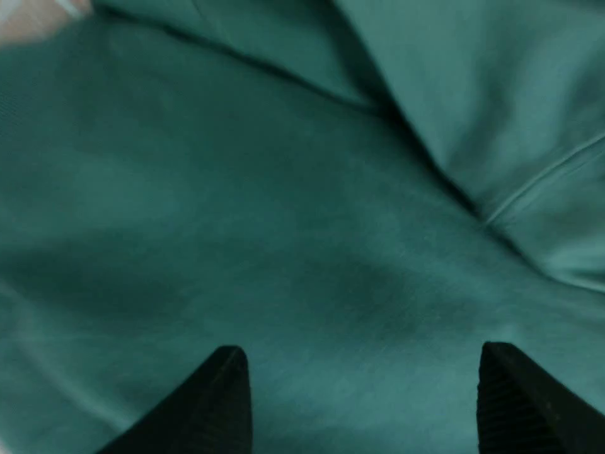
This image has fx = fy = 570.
Which lies at the greater depth: the point at 362,317 or the point at 208,424?
Answer: the point at 362,317
What's the distance to the point at 559,183 from the camera position?
Answer: ~14.2 centimeters
How far is the point at 99,111 from the point at 362,317?
Answer: ~9.4 centimeters
How far from the camera would you say the point at 21,88 is?
Answer: ~17.6 centimeters
What distance separates the point at 236,227 from the camera?
Answer: ~16.3 centimeters
Would the point at 96,185 be more than 7.1 centimeters from the camera in this shot? Reply YES or NO.
Answer: YES
Estimate how far the point at 236,227 lies from the point at 21,88 in the physical scene.
Answer: ~7.6 centimeters
camera to the point at 99,111 distance pls
Answer: ~16.8 centimeters
